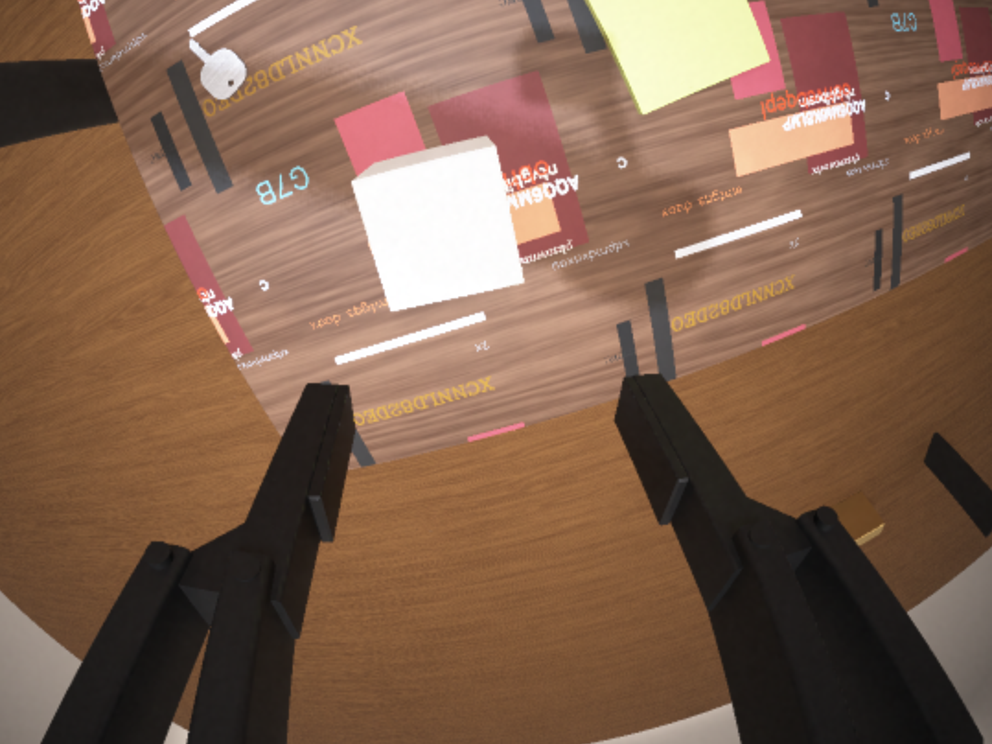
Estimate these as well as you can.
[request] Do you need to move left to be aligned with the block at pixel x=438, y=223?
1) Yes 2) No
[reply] 1) Yes
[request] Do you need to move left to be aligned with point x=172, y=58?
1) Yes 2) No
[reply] 1) Yes
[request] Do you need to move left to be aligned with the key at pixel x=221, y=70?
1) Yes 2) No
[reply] 1) Yes
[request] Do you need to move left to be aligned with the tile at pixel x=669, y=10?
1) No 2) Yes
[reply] 1) No
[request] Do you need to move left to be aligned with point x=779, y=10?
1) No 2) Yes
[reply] 1) No
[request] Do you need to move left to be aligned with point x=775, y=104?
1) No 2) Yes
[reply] 1) No
